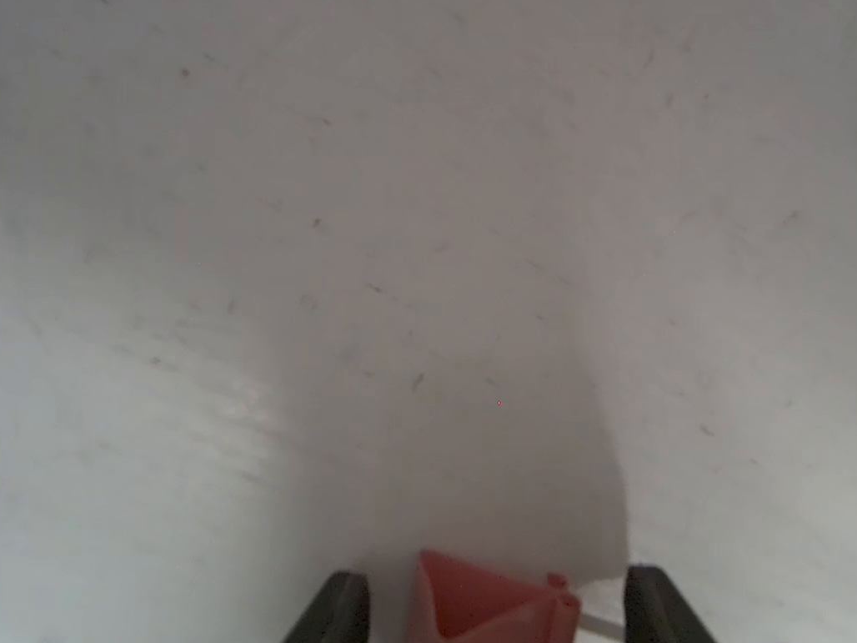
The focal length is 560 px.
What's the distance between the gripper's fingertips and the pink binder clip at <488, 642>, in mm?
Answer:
9 millimeters
